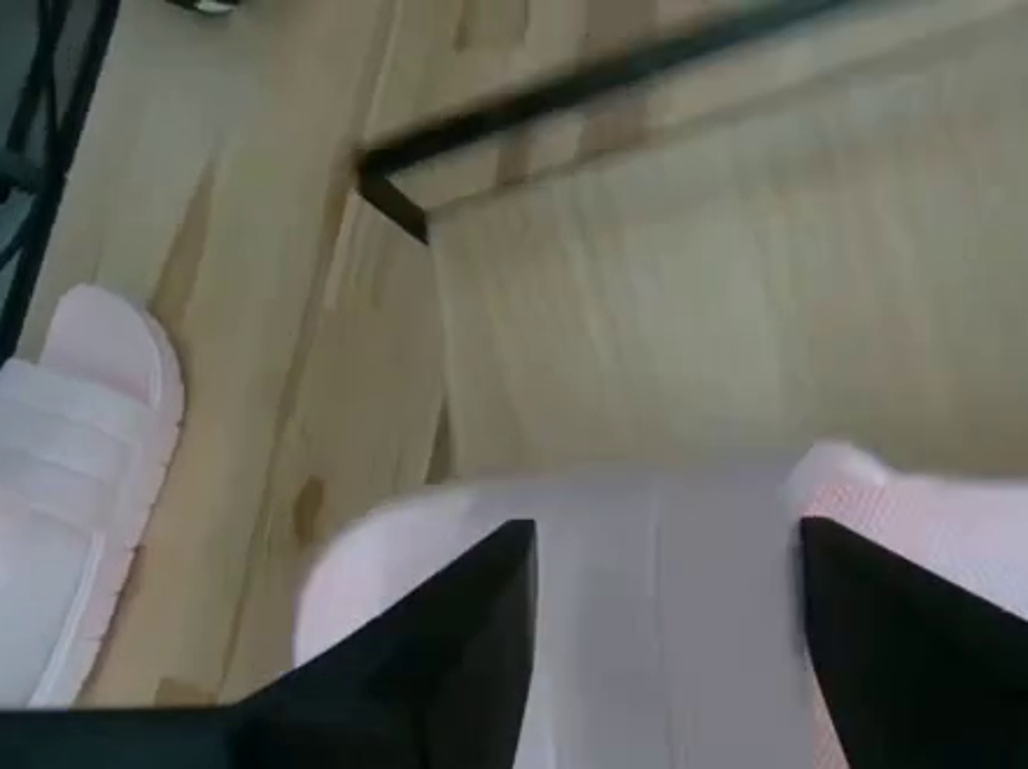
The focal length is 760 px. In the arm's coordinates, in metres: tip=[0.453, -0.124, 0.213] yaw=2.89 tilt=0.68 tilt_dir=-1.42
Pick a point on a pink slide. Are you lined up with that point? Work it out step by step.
Pink slide: at (59, 450)
Spot straight below the gripper: (791, 597)
Error right in the image ≈ -0.352 m
Error up in the image ≈ 0.072 m
Image right, in the arm's axes = (cos(yaw), sin(yaw)) = (cos(2.89), sin(2.89)) = (-0.969, 0.249)
Image up, in the arm's axes = (-sin(yaw), cos(yaw)) = (-0.249, -0.969)
Move = error right · image right + error up · image up = -0.352 · (-0.969, 0.249) + 0.072 · (-0.249, -0.969) = (0.323, -0.157) m
Target = tip + move = (0.453, -0.124) + (0.323, -0.157) = (0.776, -0.281) m
Distance to move = √(0.323² + (-0.157)²) = 0.359 m
Lined up (within 0.02 m)? 0.359 ≥ 0.02, so no
